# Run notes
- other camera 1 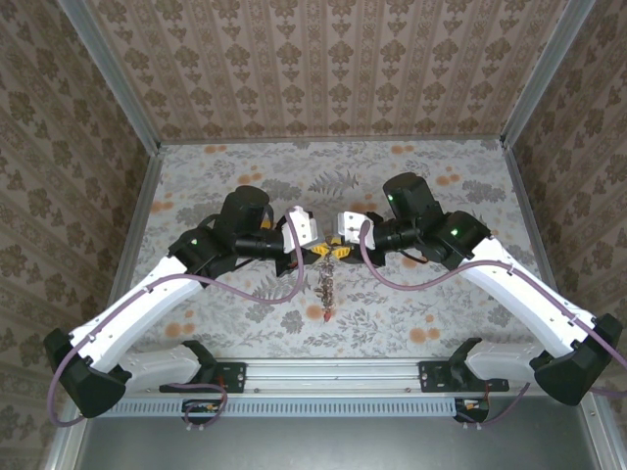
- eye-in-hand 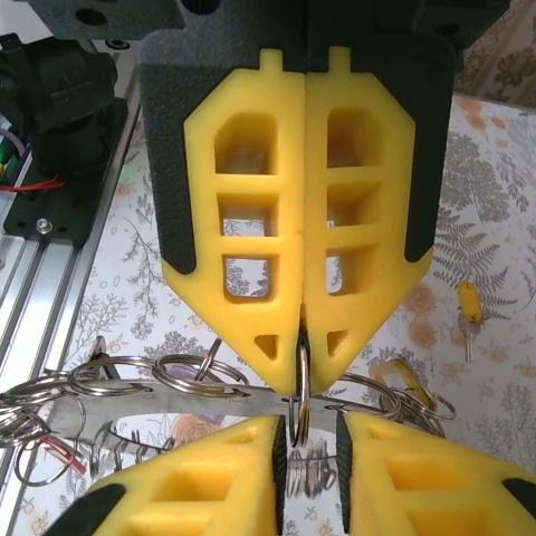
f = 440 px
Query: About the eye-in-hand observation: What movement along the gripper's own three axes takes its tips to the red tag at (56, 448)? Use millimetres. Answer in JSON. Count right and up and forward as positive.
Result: {"right_mm": -181, "up_mm": -179, "forward_mm": 159}
